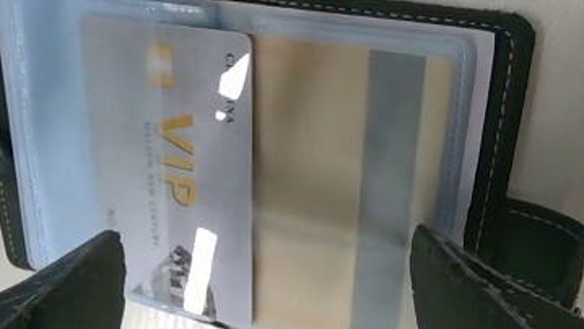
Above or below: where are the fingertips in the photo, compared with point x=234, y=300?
The fingertips appear above point x=234, y=300 in the photo.
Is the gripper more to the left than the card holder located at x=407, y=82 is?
Yes
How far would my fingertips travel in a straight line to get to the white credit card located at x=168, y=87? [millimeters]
Roughly 53 millimeters.
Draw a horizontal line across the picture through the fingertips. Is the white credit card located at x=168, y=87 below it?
No.
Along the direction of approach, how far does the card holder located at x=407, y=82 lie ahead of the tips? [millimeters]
It's 25 millimeters.
